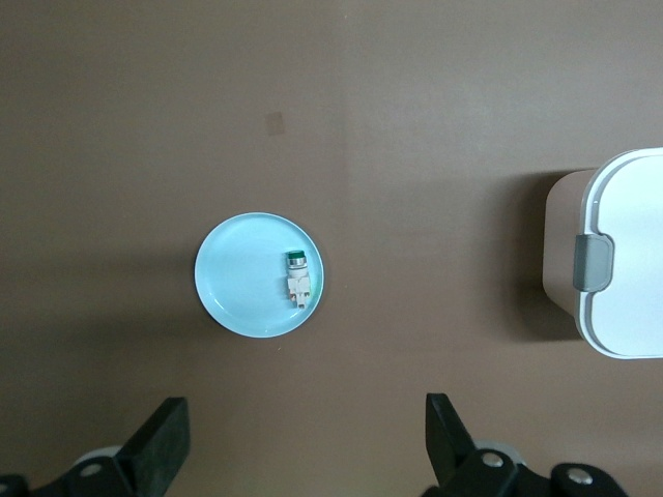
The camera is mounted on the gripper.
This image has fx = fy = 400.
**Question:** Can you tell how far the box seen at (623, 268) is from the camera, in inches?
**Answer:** 17.3 inches

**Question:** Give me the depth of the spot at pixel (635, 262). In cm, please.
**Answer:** 43.7 centimetres

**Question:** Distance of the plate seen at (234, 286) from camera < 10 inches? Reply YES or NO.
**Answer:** NO

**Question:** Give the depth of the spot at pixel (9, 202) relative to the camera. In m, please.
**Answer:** 0.567 metres

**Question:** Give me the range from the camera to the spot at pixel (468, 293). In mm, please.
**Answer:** 601 millimetres

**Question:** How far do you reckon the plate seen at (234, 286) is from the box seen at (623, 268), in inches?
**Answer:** 19.2 inches

